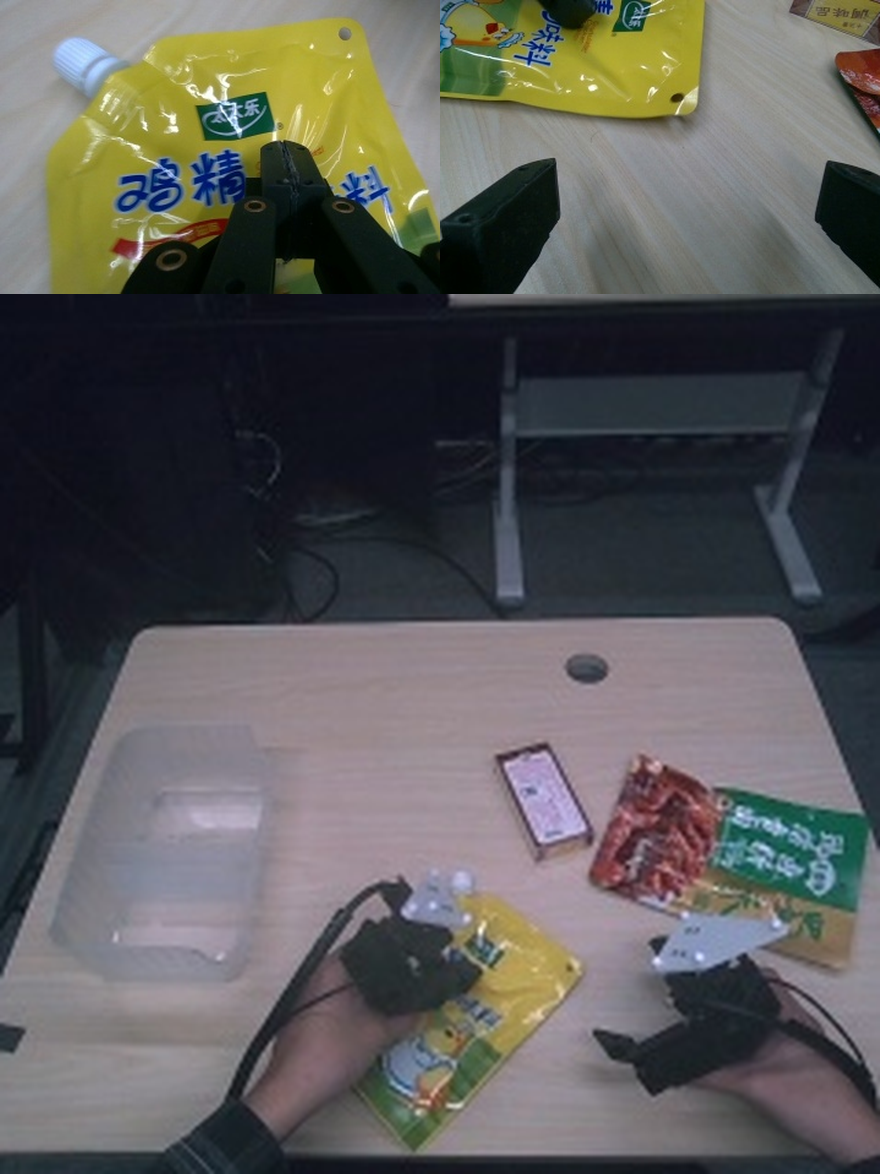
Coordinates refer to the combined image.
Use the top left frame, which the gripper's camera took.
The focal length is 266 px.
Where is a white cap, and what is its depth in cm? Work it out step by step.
Location: (78, 60)
Edge pixels: (70, 84), (99, 47)
Apparent size = √((99 − 70)² + (84 − 47)²) = 47 px
Actual size ≈ 2.0 cm
Depth = focal length × actual size / apparent size = 266 × 2.0 / 47 = 11.3 cm
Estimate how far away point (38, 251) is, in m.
0.10
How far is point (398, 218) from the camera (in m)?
0.11
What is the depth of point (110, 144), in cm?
8.9
